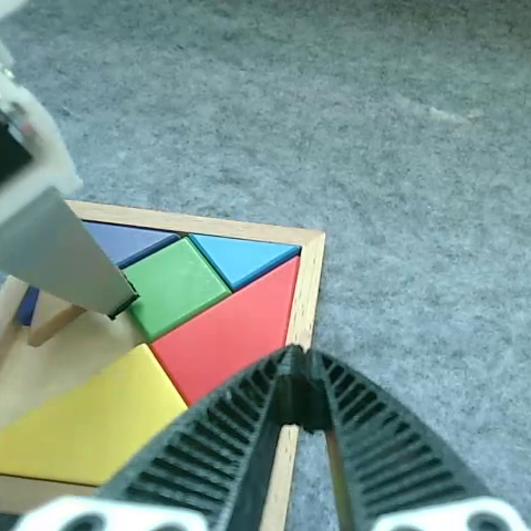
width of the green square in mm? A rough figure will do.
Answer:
That'd be about 34 millimeters.
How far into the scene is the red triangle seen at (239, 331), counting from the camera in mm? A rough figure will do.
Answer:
Approximately 186 millimeters.
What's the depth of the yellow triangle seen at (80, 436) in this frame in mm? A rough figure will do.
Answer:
Somewhere near 161 millimeters.
